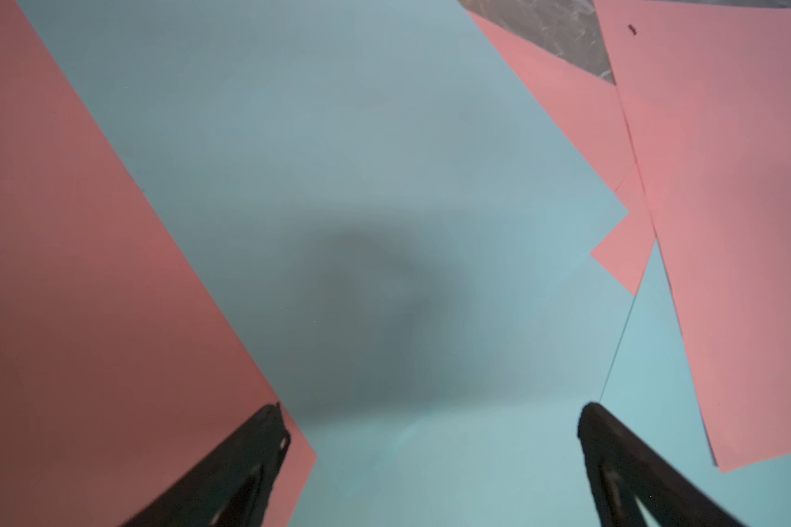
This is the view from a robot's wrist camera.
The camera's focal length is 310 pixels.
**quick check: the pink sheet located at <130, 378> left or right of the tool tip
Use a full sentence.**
Horizontally, the pink sheet located at <130, 378> is offset from the gripper to the left.

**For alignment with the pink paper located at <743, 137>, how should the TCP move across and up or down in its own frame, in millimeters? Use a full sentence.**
The in-plane displacement from the gripper axis to the pink paper located at <743, 137> amounts to 225 mm right and 52 mm up.

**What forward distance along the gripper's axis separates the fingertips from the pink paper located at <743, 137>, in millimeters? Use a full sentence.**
Projected onto the approach axis, the distance from the fingertips to the pink paper located at <743, 137> comes to 171 mm.

